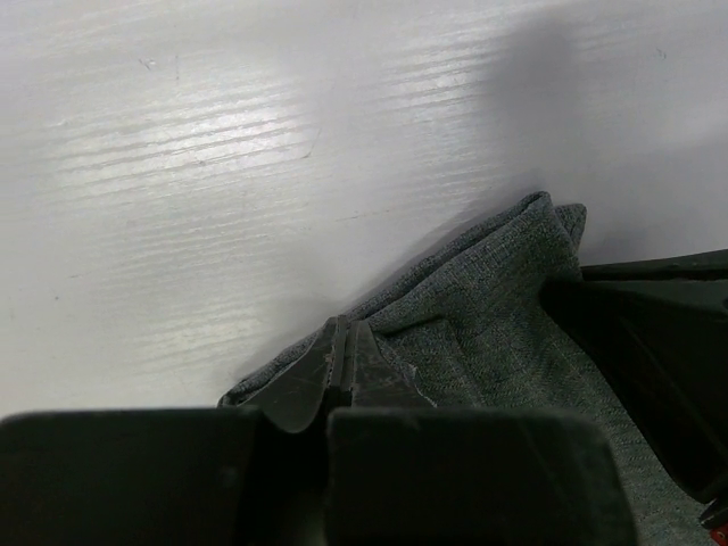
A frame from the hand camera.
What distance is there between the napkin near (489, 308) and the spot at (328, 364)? Around 0.086 metres
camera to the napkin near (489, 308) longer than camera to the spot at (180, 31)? Yes
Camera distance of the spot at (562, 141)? Around 0.159 metres
